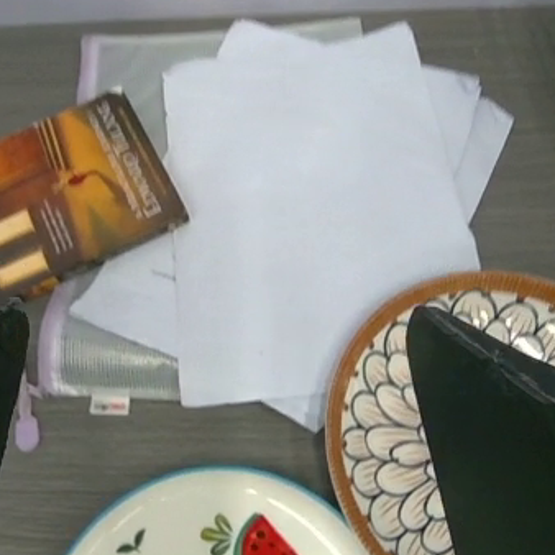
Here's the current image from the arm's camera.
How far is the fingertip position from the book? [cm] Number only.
35

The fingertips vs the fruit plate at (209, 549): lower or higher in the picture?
higher

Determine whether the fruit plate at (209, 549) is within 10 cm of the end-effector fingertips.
no

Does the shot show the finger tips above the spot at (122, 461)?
yes

